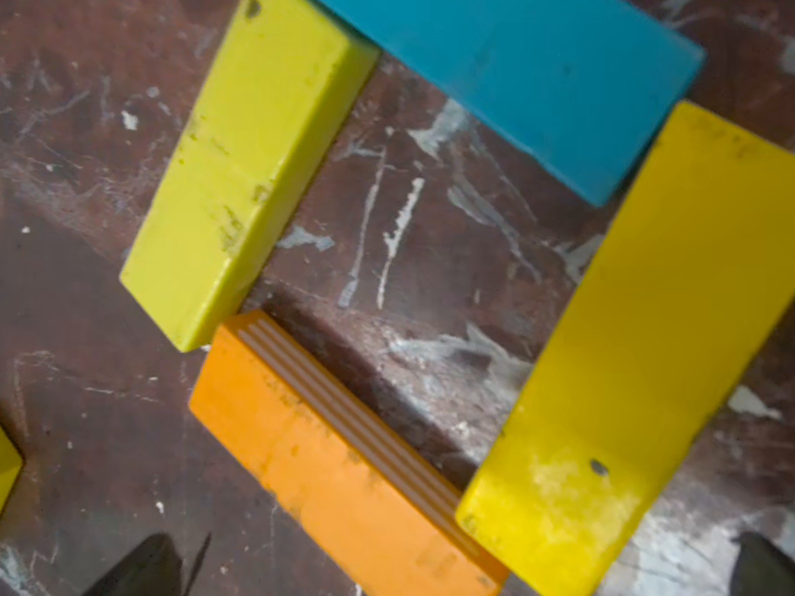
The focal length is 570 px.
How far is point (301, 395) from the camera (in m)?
0.136
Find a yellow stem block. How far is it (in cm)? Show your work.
Location: (246, 155)
Endpoints: (182, 134), (300, 200)
Span in pixels = √((300 − 182)² + (200 − 134)²) = 135 px
Real span ≈ 3.2 cm
Depth = focal length × real span / span in pixels = 570 × 3.2 / 135 = 13.5 cm
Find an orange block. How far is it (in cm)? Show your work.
Location: (353, 490)
Endpoints: (301, 525), (396, 432)
Span in pixels = √((396 − 301)² + (525 − 432)²) = 133 px
Real span ≈ 3.2 cm
Depth = focal length × real span / span in pixels = 570 × 3.2 / 133 = 13.7 cm
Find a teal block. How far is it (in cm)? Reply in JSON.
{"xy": [478, 13], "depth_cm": 10.5}
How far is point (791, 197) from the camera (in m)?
0.088
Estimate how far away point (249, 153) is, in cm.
13.1
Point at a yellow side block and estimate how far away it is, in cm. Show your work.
Location: (660, 347)
Endpoints: (506, 566), (773, 145)
Span in pixels = √((773 − 506)² + (566 − 145)²) = 499 px
Real span ≈ 9.0 cm
Depth = focal length × real span / span in pixels = 570 × 9.0 / 499 = 10.3 cm
